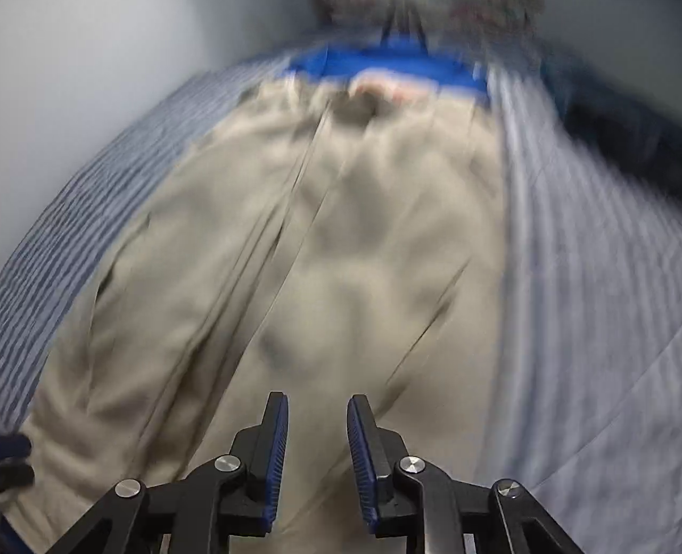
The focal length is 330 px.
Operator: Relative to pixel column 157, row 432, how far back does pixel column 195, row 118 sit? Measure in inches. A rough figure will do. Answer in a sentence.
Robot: Pixel column 195, row 118 is 10 inches farther back.
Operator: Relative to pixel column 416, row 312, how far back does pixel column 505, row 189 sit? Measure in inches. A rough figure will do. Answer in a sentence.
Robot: Pixel column 505, row 189 is 3 inches farther back.
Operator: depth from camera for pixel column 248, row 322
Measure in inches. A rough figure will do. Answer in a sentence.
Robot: It's about 6 inches away.
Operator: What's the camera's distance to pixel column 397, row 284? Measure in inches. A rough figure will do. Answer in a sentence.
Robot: I'd estimate 6 inches.
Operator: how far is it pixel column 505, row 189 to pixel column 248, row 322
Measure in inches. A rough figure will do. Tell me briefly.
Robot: Around 8 inches, point to point.
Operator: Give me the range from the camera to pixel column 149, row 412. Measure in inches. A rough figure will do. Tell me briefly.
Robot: About 5 inches.
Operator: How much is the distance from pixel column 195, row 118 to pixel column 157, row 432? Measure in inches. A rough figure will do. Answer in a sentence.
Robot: I get 16 inches.
